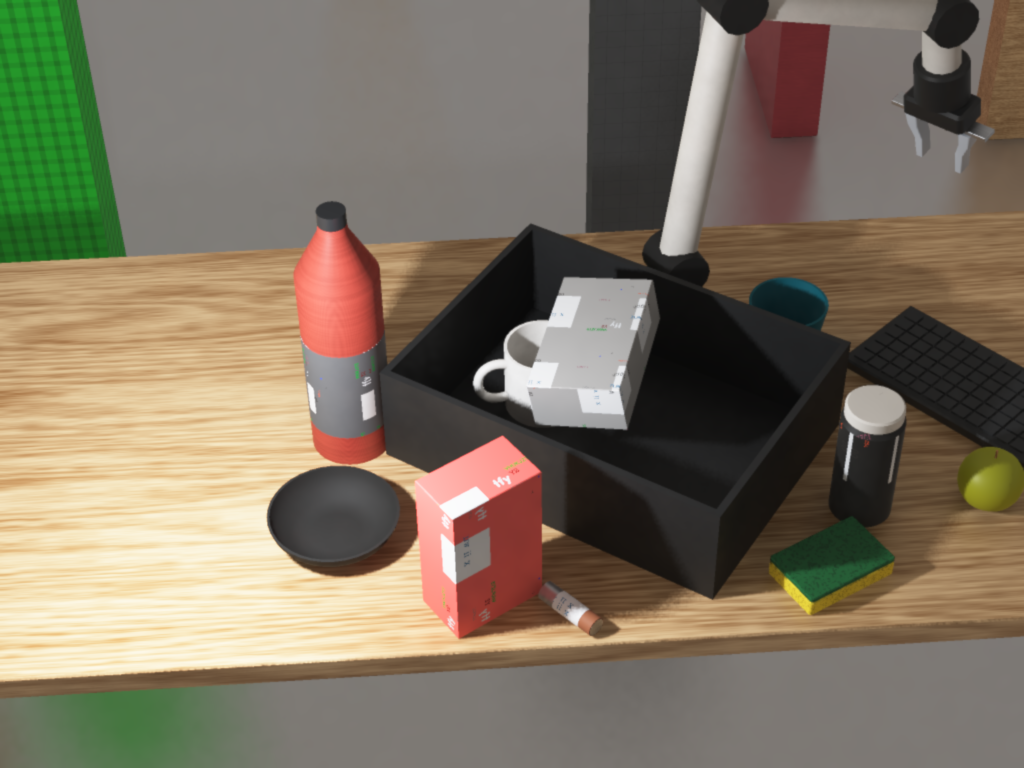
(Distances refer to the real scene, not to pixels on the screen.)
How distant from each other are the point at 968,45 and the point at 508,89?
1086mm

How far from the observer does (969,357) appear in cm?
211.4

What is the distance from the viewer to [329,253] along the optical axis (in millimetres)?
1855

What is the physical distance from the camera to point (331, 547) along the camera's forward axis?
1.928m

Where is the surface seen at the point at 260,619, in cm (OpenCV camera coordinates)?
(-25.1, 23.5, 186.3)

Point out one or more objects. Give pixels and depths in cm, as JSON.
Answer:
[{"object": "box", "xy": [480, 535], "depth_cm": 176.6}, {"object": "bottle", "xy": [342, 340], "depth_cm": 190.4}]

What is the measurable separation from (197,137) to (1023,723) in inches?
86.68

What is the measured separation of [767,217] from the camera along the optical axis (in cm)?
388.1

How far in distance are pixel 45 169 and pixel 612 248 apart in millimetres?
1122

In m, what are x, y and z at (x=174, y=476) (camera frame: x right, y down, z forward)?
(-0.364, 0.100, 2.014)

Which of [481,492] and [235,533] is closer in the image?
[481,492]

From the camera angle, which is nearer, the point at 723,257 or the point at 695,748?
the point at 723,257

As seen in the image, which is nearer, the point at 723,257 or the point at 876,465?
the point at 876,465

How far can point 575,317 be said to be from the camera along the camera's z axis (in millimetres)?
1971

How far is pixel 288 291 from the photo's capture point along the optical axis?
2.244m

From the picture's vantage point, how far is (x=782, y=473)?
1931 mm

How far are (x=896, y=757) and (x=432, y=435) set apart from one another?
1240mm

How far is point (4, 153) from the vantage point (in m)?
2.958
